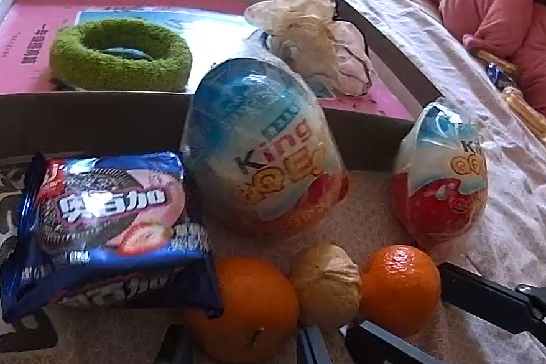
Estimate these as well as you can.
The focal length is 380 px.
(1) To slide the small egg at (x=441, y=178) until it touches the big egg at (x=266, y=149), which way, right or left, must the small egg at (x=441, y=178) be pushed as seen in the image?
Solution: left
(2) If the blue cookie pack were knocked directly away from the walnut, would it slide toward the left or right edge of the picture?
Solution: left
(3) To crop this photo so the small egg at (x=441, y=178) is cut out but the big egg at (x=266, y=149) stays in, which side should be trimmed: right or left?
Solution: right
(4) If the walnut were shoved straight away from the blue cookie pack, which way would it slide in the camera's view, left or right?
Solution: right
